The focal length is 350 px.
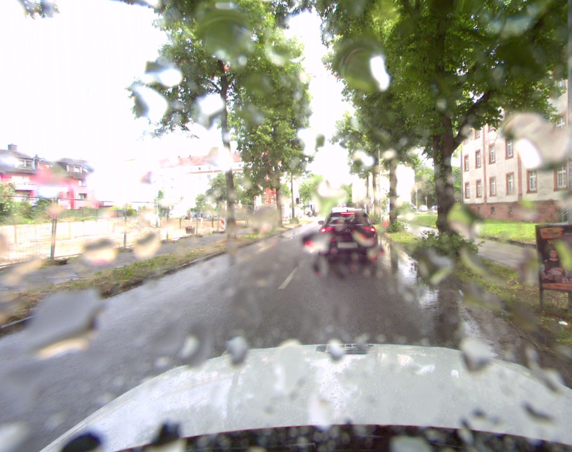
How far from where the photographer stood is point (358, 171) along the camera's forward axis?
4497 centimetres

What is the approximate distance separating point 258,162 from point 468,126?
22050 mm

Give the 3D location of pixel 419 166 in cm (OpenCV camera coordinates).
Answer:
(1301, -563, 3238)

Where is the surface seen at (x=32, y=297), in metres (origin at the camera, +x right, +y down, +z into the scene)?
(-4.44, 1.24, 7.19)

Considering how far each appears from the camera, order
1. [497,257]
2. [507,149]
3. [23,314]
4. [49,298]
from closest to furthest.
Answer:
[23,314]
[49,298]
[497,257]
[507,149]

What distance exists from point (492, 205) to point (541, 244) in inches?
1338

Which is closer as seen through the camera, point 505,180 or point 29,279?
point 29,279

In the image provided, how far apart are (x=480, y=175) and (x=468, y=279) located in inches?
1401

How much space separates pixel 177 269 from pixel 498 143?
32762 millimetres

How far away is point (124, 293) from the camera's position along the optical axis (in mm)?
8162

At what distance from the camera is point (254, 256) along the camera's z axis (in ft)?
41.3

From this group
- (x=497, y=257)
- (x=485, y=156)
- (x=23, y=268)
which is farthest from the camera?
(x=485, y=156)

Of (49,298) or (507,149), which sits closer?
(49,298)

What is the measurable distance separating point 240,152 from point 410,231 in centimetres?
1746

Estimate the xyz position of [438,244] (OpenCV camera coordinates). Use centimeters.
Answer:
(425, 50, 926)

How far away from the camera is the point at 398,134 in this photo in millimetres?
19044

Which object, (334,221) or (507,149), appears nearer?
(334,221)

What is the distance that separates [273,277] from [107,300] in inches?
129

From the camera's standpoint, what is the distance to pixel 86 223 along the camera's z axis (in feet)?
213

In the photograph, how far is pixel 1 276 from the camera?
9.94 metres

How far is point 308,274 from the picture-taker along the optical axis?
32.6 feet

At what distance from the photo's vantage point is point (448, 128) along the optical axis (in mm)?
9154

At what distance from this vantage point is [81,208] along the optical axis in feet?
231
